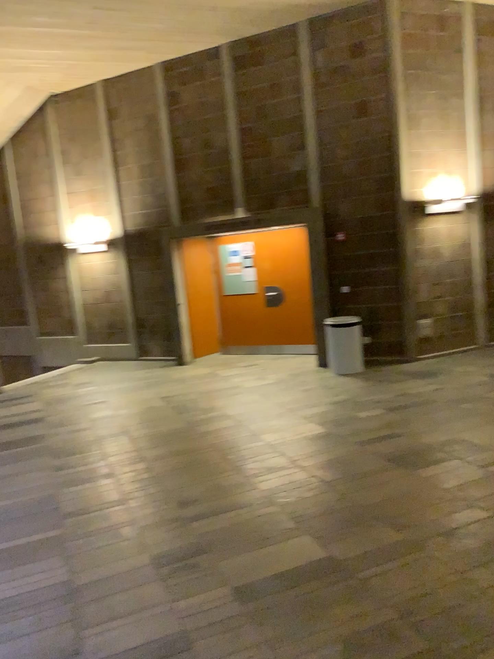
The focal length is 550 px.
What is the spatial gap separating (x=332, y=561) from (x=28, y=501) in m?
2.37

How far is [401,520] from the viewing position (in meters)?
3.31

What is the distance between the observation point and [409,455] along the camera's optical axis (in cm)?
427

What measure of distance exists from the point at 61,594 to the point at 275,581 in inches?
44.7

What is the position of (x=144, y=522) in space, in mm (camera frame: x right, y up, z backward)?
(-671, -1319, -3600)

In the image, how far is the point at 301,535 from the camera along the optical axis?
10.7ft

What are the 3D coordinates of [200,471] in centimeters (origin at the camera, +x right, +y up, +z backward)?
(-36, -120, -439)

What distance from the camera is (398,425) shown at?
4.95 m

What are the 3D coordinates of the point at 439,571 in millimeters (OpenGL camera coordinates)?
(984, -1263, -2770)

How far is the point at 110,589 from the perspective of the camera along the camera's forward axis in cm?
290

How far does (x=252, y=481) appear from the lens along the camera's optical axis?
409 cm

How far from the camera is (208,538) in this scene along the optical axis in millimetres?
3324

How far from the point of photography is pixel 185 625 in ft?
8.45

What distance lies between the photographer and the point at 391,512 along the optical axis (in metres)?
3.42
